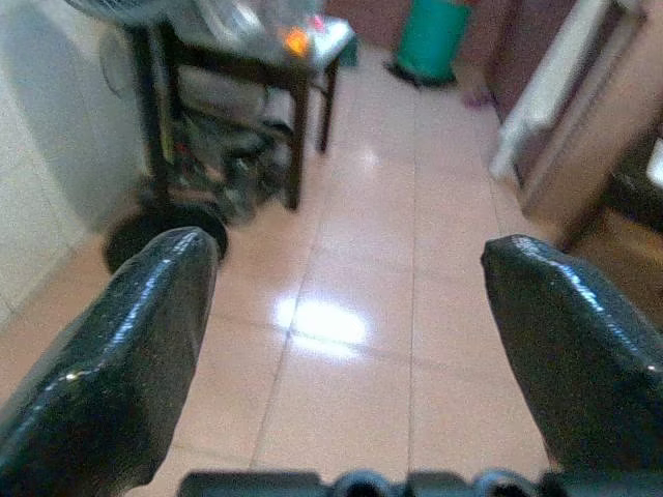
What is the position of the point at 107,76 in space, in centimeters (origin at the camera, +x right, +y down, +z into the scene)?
(-51.2, -38.3, 94.9)

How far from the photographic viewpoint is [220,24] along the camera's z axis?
2.937ft

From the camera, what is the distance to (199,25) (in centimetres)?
91.8

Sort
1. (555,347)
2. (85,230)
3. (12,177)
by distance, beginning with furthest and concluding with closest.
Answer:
(85,230), (12,177), (555,347)

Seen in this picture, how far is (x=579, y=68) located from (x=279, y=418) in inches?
50.33

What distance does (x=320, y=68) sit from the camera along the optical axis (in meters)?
0.976

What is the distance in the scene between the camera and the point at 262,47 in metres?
0.921

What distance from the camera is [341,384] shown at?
90.5 cm

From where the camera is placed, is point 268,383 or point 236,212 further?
point 236,212

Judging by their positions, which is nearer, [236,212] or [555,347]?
[555,347]

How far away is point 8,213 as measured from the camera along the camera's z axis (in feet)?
2.609

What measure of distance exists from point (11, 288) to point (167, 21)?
0.654 metres

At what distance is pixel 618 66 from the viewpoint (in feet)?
3.493

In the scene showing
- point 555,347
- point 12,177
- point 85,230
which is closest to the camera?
point 555,347

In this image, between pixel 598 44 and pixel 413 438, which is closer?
pixel 413 438

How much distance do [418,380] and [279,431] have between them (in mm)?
324

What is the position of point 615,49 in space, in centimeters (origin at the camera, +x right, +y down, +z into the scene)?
(73.6, -50.5, 108.1)

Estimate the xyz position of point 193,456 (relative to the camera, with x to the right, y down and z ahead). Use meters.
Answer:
(-0.255, 0.391, 0.767)

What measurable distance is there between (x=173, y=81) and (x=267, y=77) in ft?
0.834

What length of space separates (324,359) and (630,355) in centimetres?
91.7

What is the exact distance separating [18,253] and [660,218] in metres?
1.282

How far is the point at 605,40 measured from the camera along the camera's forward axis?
113.4cm

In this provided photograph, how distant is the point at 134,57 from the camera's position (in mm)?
770
